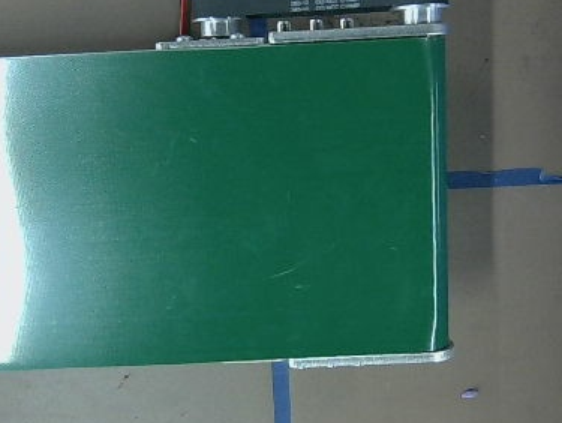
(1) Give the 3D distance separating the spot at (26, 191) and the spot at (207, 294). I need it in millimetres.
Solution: 98 mm
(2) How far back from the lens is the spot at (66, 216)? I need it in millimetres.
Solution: 336 mm
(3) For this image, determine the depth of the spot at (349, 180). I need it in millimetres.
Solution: 323 mm
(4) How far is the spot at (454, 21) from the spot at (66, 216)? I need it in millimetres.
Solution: 223 mm
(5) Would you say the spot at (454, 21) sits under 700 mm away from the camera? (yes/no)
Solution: yes
